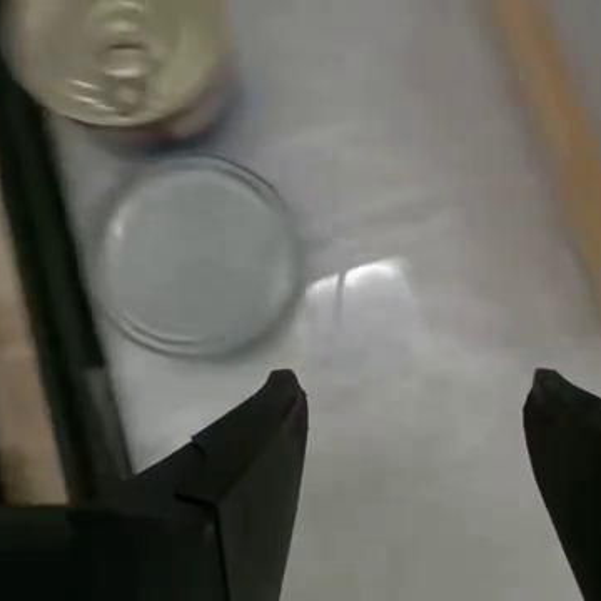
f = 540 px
### If I wanted my jaws lined up with the silver-topped tin near (196, 252), how far would I slide sideways? (in metres) Positive means left.
+0.092

### Left or right: which way must the jaws travel to line up with the gold-lidded tin near (119, 60)?
left

### Need depth of the silver-topped tin near (196, 252) from the camera. (in metres)
0.261

